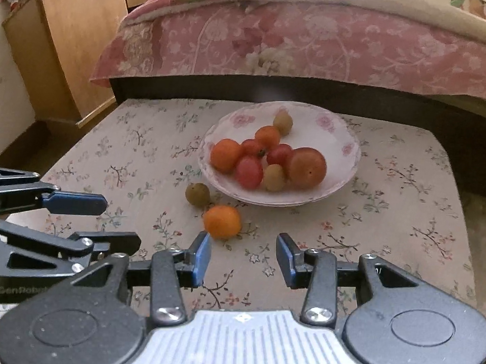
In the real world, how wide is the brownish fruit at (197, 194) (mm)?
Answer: 26 millimetres
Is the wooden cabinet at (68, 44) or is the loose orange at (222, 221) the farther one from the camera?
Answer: It's the wooden cabinet.
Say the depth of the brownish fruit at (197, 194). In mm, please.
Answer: I'd estimate 262 millimetres.
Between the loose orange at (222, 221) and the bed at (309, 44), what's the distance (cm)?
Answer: Close to 27.5 centimetres.
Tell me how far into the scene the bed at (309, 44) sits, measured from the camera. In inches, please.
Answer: Looks like 12.7 inches.
